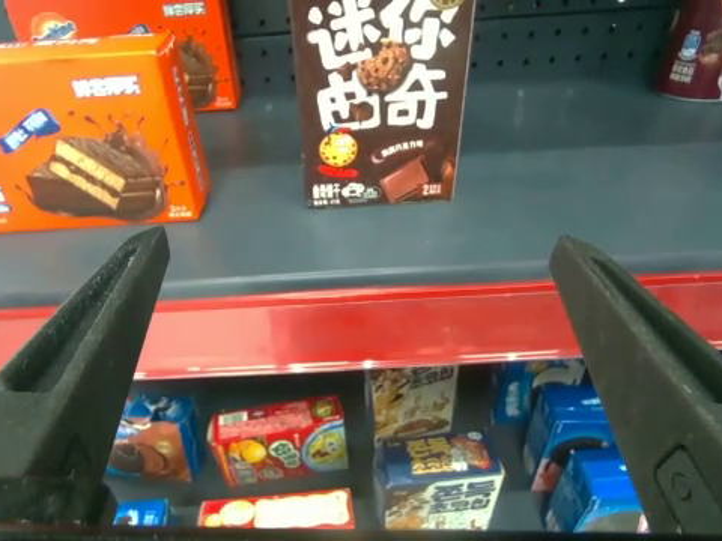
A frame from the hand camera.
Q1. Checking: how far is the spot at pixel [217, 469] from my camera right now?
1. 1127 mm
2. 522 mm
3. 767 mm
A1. 2.

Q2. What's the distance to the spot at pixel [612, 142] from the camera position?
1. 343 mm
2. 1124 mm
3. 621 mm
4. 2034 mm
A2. 1.

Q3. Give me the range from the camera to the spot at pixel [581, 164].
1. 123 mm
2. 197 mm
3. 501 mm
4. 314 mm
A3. 4.

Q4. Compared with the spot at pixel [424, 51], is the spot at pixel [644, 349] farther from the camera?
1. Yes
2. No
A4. 2.

